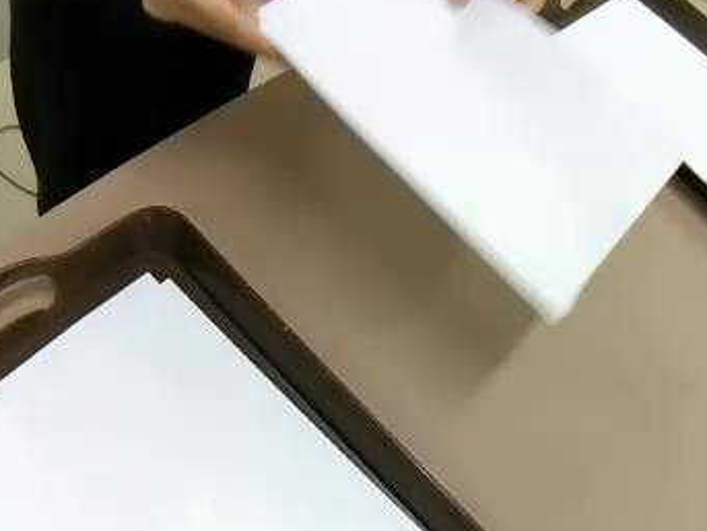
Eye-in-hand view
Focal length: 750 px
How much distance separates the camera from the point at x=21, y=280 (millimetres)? 494 millimetres
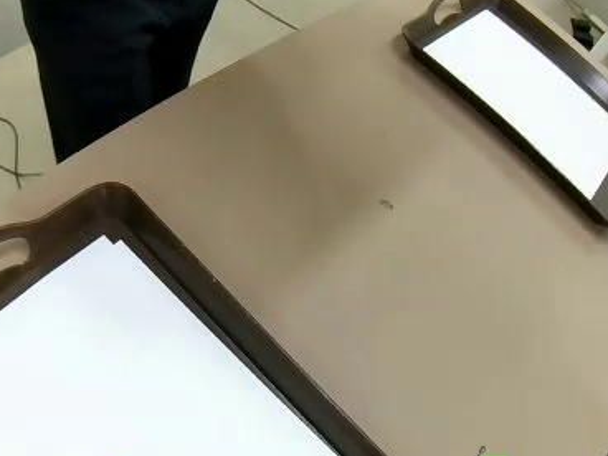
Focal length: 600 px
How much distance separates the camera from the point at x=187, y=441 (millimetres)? 444 millimetres
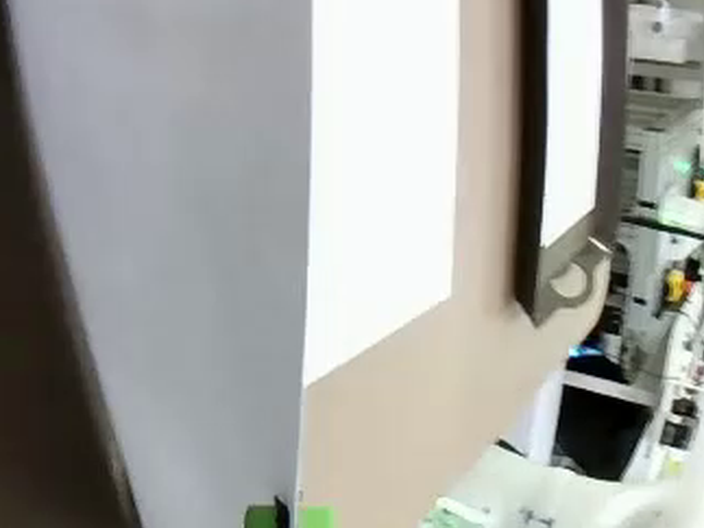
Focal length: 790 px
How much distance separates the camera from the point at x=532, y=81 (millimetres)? 643 millimetres
